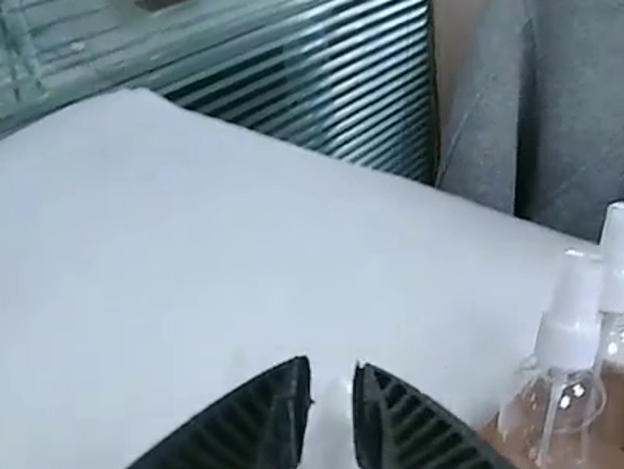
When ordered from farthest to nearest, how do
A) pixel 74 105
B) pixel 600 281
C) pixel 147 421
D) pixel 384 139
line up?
pixel 384 139, pixel 74 105, pixel 147 421, pixel 600 281

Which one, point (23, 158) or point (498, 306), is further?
point (23, 158)

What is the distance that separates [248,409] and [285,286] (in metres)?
0.363

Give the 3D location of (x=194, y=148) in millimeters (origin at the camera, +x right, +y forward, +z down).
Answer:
(-106, 647, -77)

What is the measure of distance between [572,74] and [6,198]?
44.8cm

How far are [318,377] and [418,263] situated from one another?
0.417ft

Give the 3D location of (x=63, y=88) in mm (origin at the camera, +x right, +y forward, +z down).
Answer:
(-258, 759, -151)

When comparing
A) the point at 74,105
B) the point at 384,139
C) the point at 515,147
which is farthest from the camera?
the point at 384,139

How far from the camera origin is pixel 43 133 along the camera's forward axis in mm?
676

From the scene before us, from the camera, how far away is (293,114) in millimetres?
1031

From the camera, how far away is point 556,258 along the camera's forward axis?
483mm

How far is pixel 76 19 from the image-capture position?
2.483ft

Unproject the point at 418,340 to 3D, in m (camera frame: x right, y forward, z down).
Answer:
(0.066, 0.425, 0.066)

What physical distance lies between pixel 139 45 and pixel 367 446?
775 mm

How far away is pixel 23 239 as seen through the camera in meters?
0.540

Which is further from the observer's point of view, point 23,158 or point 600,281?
point 23,158

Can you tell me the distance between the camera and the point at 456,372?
40.1 centimetres

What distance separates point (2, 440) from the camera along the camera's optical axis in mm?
387

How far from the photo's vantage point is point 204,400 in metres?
0.399

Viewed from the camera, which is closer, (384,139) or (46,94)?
(46,94)

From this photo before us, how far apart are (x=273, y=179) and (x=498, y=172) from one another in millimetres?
187

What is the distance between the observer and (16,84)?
0.703m

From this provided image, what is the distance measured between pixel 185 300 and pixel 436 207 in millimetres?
208
